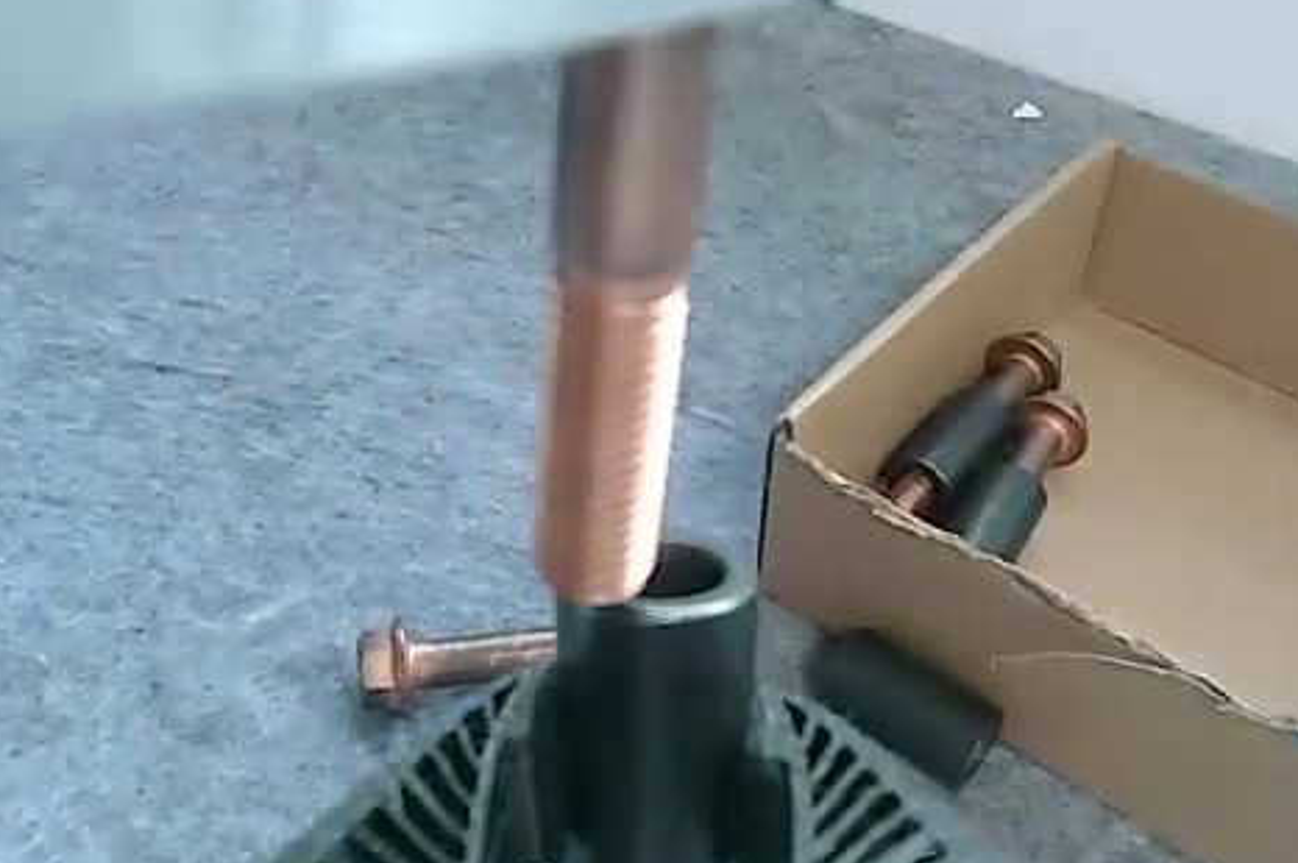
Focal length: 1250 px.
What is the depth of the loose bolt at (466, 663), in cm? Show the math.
Actual size ≈ 3.5 cm
Opposite edges: (357, 663), (530, 663)
Size in the image = 530 − 357 = 173 px
Distance from the camera = focal length × actual size ÷ size in the image = 1250 × 3.5 ÷ 173 = 25.3 cm
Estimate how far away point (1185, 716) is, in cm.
22.5
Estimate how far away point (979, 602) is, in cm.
24.3
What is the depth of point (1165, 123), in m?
0.47
